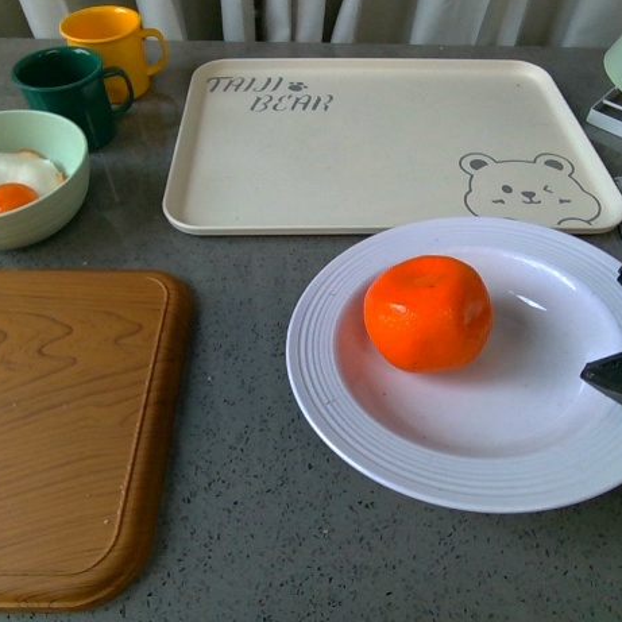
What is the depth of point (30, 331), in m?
0.347
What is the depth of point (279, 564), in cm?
27.4
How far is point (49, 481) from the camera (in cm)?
28.0
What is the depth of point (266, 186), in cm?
46.2
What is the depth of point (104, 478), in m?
0.281
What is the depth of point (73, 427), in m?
0.302
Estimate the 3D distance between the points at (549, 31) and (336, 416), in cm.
63.3
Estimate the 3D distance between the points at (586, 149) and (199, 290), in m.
0.386
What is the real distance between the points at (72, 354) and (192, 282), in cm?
9.7
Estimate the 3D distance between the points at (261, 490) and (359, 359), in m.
0.098
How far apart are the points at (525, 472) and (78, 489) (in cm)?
22.5
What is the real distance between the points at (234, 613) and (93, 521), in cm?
8.4
